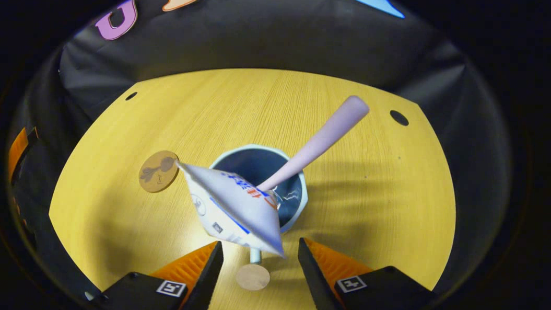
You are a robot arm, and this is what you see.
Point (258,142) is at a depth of 26.2 centimetres.
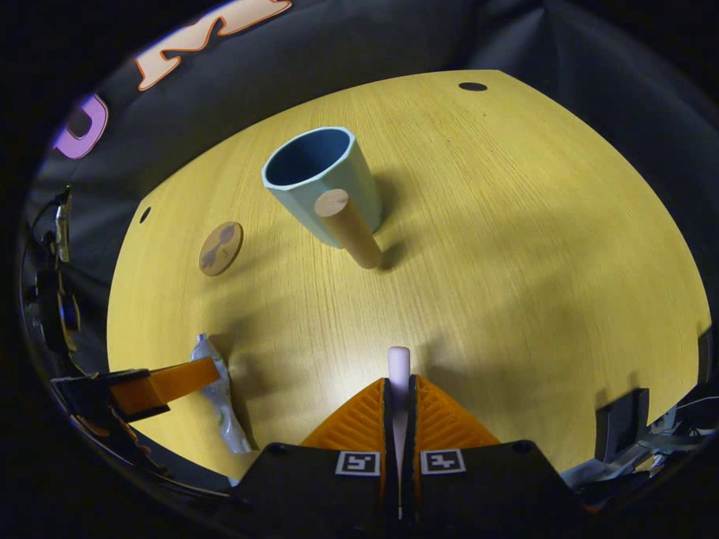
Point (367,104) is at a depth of 36.7 centimetres.
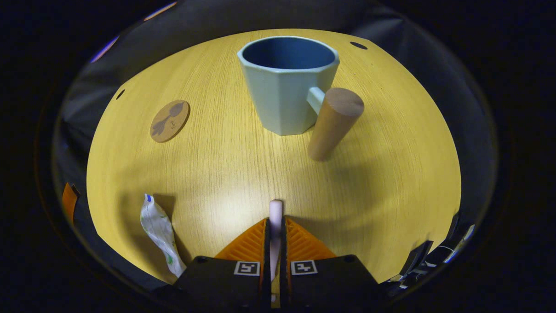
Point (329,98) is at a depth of 6.7 centimetres.
